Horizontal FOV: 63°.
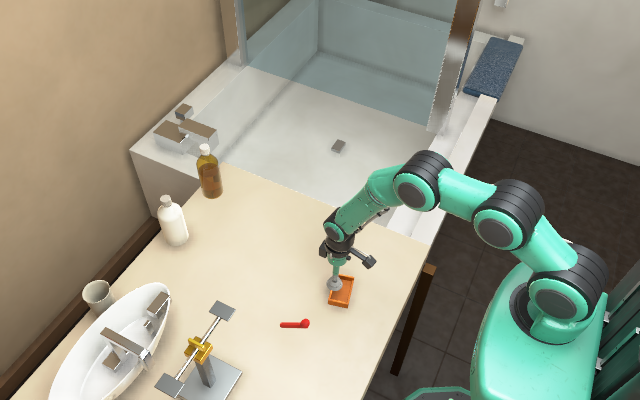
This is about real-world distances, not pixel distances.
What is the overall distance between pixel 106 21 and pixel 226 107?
79.3 centimetres

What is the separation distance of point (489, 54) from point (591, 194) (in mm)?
959

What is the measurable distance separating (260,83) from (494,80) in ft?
3.927

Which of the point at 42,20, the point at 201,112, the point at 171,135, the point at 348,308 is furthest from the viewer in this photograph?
the point at 201,112

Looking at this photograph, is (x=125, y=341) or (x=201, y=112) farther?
(x=201, y=112)

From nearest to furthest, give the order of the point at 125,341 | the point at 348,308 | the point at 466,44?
1. the point at 125,341
2. the point at 348,308
3. the point at 466,44

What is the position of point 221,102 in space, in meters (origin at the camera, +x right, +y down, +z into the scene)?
(-0.474, -0.469, 2.529)

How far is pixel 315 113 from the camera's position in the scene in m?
2.967

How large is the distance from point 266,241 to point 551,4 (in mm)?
2026

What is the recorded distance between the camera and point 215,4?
2.434 meters

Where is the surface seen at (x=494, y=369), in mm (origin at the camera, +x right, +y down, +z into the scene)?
(301, 293, 909)

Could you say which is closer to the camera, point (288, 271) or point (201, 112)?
point (288, 271)

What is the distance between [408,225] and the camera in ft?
6.550

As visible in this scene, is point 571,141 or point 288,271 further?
point 571,141

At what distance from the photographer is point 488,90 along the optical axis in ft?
8.170

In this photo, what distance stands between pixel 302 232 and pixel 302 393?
0.486 m

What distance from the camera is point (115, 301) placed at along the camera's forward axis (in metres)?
1.385

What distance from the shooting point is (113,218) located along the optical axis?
233.1 cm

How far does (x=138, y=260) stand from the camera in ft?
4.945

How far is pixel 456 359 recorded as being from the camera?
2.234m

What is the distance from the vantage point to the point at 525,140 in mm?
3134

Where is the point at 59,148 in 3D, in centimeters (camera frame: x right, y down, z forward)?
(-94.0, -18.6, 189.9)

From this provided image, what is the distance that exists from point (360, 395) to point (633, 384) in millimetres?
683
